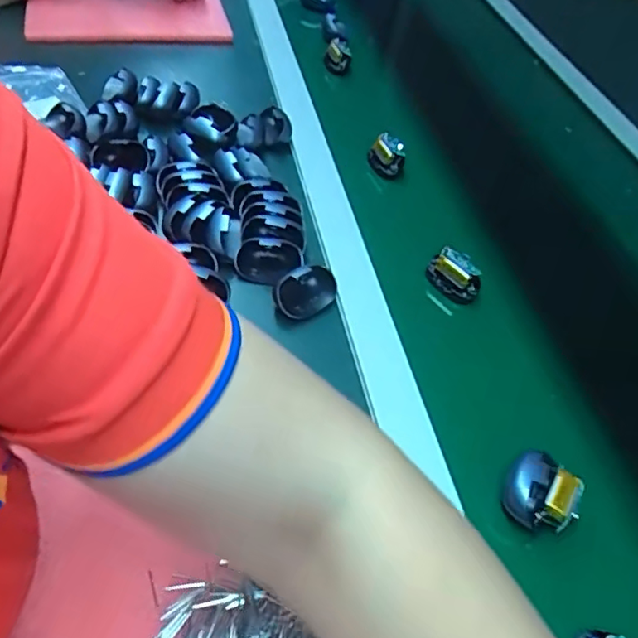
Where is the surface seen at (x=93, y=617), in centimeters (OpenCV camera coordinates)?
(-12.0, 15.9, 30.5)

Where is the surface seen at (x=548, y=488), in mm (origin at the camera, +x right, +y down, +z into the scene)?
(152, 113, 380)

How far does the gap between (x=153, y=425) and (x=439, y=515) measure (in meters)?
0.119

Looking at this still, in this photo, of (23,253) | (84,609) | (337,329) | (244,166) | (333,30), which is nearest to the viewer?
(23,253)

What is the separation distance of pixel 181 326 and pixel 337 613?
0.131 m

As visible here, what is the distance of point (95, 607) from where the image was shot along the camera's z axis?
0.307 metres

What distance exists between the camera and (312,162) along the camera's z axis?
2.108ft

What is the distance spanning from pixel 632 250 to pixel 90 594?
768 mm

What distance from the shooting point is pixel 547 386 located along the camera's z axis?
0.900 m

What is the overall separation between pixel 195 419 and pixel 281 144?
1.625ft

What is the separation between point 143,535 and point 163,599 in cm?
3.7

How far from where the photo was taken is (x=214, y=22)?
0.838m

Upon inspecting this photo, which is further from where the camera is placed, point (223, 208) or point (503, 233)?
point (503, 233)

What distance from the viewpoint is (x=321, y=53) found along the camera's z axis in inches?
34.74

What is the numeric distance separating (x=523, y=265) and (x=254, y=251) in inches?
21.91

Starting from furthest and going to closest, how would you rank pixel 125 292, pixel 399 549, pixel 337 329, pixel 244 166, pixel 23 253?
pixel 244 166
pixel 337 329
pixel 399 549
pixel 125 292
pixel 23 253

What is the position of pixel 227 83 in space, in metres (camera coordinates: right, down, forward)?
(-0.124, -0.318, 0.773)

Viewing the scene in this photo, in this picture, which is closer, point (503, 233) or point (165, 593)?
point (165, 593)

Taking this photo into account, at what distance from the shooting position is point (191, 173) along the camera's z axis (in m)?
0.542

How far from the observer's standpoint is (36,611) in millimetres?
300

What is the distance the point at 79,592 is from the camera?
0.310 metres

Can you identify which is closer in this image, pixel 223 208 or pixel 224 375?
pixel 224 375

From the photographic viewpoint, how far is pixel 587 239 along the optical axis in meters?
0.822
